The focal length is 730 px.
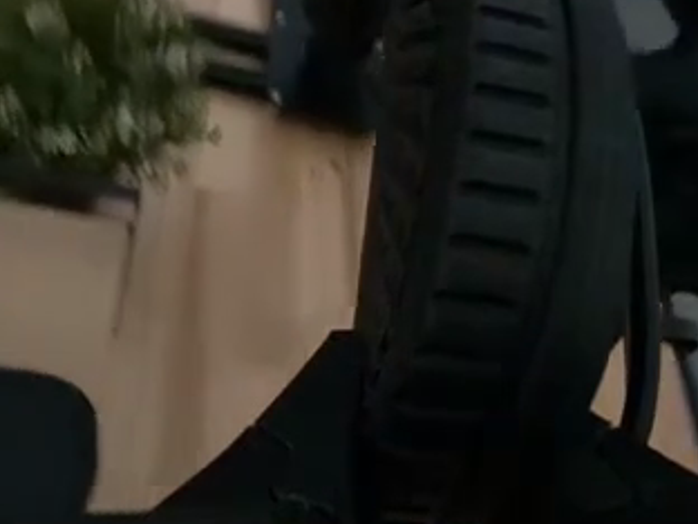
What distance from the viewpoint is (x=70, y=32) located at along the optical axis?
38.5 cm

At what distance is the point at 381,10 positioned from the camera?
1.958 feet

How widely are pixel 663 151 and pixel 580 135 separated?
10.75 inches

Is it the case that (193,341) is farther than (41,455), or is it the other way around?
(193,341)

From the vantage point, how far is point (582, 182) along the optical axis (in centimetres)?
7.4

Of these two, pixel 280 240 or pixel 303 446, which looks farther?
pixel 280 240

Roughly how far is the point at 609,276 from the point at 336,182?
0.611 metres

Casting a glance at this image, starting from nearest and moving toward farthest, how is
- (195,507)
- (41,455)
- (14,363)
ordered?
(195,507)
(41,455)
(14,363)

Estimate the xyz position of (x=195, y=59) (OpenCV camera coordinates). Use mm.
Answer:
(-98, -130, 460)

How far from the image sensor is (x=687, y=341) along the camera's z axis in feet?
2.404

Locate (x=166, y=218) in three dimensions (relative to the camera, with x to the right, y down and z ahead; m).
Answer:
(-0.150, -0.036, 0.593)

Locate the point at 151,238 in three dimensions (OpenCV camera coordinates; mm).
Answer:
(-158, -19, 577)

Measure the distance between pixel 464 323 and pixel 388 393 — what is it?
0.45 inches

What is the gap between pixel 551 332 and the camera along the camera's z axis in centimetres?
7.4

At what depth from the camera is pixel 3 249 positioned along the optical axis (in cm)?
37.0

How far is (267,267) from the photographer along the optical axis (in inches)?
23.75

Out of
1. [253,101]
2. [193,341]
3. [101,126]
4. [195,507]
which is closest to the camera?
[195,507]

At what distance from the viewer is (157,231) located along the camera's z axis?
0.582m

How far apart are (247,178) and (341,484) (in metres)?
0.595

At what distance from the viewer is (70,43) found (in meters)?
0.383

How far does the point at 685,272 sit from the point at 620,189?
325 mm

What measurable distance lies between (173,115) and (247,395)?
0.701ft

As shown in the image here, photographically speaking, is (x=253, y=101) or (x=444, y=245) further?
(x=253, y=101)
